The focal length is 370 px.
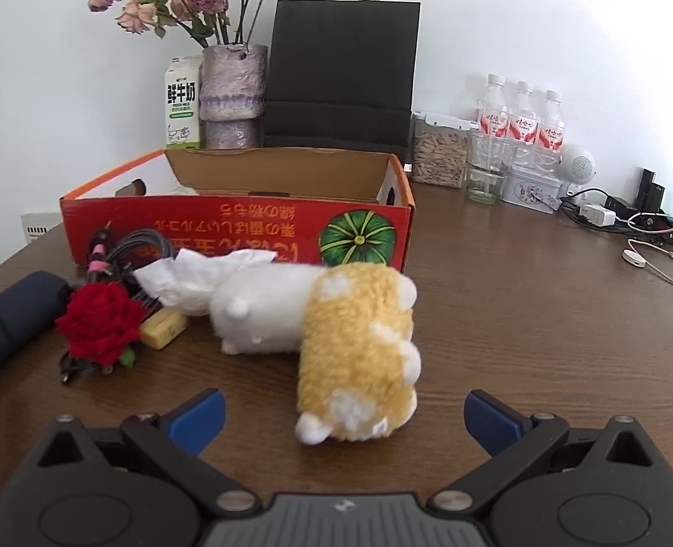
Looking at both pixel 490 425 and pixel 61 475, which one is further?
pixel 490 425

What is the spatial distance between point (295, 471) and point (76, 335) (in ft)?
0.503

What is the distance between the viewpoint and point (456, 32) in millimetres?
571

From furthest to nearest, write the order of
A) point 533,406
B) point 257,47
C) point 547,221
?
point 257,47, point 547,221, point 533,406

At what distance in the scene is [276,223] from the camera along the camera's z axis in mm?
276

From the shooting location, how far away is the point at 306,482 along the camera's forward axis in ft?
0.485

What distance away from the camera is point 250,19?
0.568 metres

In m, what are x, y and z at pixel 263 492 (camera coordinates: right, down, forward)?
(-0.033, 0.096, 0.141)

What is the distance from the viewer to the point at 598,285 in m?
0.340

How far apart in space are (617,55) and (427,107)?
45.7 cm

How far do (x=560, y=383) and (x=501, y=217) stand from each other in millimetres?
348

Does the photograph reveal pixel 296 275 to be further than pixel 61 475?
Yes

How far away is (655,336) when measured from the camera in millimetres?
259

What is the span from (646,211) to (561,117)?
0.953 feet

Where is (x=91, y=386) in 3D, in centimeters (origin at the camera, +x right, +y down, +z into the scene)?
(-15.1, 6.5, 18.2)

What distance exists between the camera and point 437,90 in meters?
0.638

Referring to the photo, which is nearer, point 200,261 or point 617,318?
point 200,261

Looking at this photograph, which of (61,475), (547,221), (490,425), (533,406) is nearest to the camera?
(61,475)

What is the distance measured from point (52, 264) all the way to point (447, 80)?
0.702 metres

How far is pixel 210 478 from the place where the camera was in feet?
0.193

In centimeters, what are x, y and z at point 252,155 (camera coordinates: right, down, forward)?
(-11.2, -15.9, 47.1)

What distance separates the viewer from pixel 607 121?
576 mm

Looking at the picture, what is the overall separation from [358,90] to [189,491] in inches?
24.41
